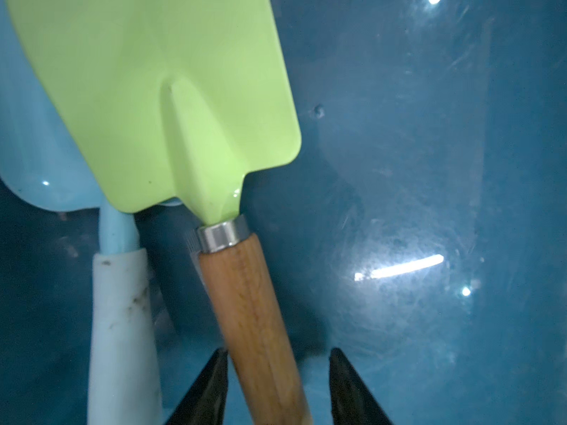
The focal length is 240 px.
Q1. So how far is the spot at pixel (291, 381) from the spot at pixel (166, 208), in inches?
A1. about 3.0 inches

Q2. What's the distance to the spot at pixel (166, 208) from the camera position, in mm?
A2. about 98 millimeters

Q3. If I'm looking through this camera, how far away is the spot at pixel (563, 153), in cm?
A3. about 8.1 centimeters

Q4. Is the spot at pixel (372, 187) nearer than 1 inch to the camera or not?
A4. no

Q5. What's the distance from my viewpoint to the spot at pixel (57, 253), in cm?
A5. about 9.6 centimeters

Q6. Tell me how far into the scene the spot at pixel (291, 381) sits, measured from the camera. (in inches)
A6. about 3.2 inches

